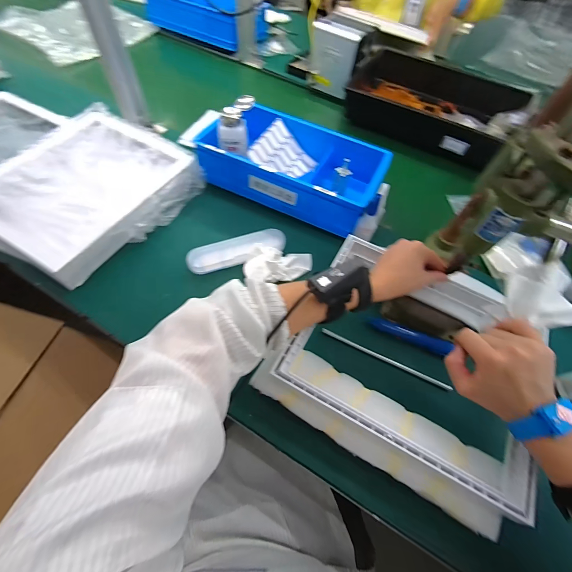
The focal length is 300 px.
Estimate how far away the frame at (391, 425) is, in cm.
43.1
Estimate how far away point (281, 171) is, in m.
0.564
